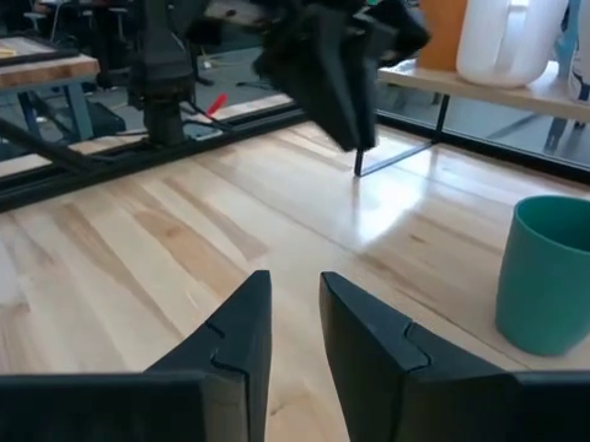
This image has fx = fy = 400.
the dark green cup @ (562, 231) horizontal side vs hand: right
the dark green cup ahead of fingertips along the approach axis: 18.2 centimeters
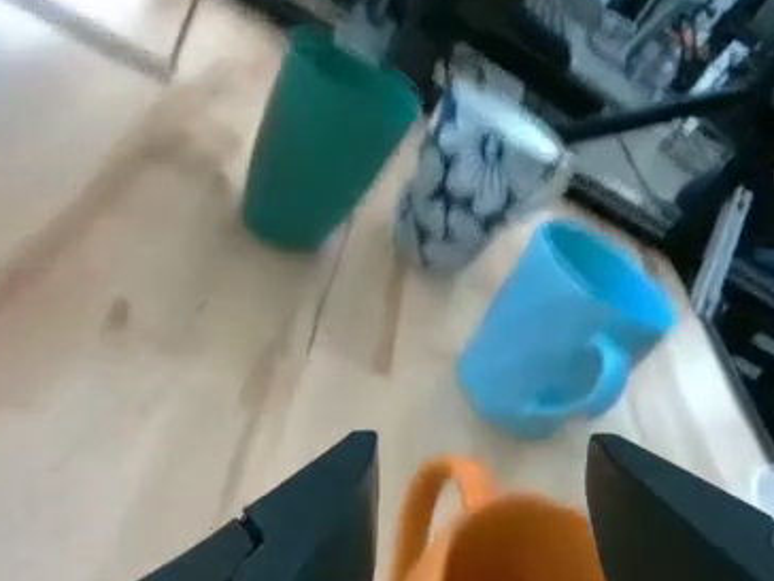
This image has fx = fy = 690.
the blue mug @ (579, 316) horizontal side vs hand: right
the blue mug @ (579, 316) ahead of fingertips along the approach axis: 22.5 centimeters
